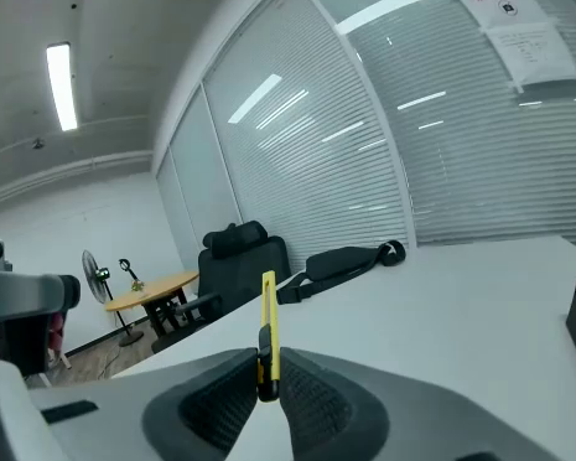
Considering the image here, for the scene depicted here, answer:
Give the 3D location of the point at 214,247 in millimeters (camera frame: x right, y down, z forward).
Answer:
(-418, 90, 1016)

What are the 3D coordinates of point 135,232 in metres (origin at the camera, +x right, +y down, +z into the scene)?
(-2.406, -0.044, 2.436)

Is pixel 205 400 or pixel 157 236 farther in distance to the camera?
pixel 157 236

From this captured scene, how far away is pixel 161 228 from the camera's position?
2.70m

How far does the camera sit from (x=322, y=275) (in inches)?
22.69

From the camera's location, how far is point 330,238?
0.94m

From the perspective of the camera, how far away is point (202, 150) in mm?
1518

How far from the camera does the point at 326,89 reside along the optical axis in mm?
763

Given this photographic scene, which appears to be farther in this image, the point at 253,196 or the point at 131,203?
the point at 131,203

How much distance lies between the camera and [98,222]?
2.09 m

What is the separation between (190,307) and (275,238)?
0.61m

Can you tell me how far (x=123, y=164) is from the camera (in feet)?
7.49

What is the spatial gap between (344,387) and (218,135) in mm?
1599

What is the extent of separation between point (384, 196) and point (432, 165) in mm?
218

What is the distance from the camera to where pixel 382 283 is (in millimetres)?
480

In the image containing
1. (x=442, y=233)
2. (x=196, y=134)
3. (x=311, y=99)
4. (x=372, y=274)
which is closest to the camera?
(x=372, y=274)

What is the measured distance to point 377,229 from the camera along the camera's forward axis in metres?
0.78

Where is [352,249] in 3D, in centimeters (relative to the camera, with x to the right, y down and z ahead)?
(25.8, 7.3, 73.1)

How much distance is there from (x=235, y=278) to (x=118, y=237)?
2657 millimetres

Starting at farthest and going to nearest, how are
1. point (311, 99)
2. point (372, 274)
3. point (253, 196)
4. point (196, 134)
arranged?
point (196, 134), point (253, 196), point (311, 99), point (372, 274)

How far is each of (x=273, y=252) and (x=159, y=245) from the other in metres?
2.54

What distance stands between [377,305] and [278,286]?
36.9 centimetres

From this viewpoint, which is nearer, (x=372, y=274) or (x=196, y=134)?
(x=372, y=274)
